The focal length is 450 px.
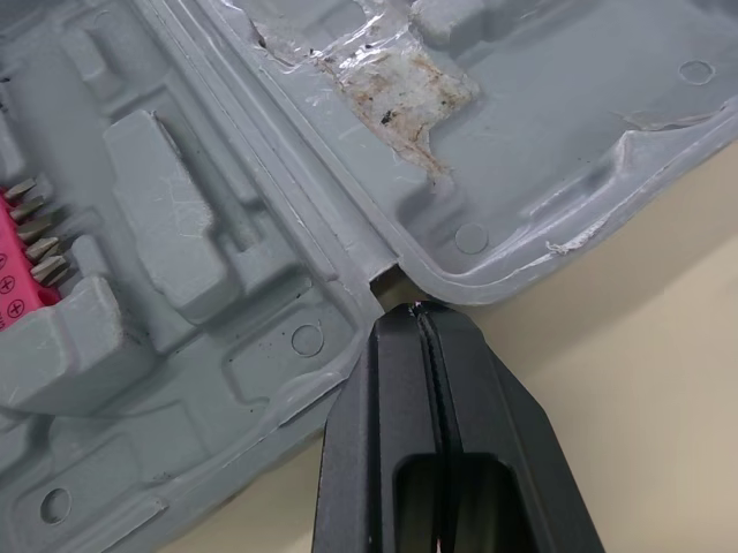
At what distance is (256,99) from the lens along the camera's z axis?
0.11 m

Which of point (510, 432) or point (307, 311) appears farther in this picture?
point (307, 311)

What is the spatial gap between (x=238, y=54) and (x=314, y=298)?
2.72 inches

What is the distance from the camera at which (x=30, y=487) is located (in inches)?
4.06

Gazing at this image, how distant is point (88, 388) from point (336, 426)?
0.225ft

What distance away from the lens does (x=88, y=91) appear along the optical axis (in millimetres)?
140

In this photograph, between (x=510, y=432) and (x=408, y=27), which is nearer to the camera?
(x=510, y=432)

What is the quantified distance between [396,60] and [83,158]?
9.4cm

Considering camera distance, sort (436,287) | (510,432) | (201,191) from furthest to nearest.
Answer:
(201,191), (436,287), (510,432)

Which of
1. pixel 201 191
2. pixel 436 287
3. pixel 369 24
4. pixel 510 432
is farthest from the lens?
pixel 369 24

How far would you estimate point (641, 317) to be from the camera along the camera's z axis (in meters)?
0.11

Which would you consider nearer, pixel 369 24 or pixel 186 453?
pixel 186 453

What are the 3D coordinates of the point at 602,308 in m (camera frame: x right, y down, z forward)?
(0.056, 0.008, 0.109)

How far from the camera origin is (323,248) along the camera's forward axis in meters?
0.10

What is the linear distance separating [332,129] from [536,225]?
0.05 m

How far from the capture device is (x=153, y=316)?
0.11m

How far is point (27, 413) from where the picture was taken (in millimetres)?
104

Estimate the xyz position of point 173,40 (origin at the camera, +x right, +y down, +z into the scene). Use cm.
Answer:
(-5.6, -6.7, 12.9)

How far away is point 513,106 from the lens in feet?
0.39

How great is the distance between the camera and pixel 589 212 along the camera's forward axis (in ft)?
0.29

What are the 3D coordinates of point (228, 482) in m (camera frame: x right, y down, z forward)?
(-0.029, 0.042, 0.092)

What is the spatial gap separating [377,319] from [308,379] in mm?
22

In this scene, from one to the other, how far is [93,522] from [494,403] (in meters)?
0.09
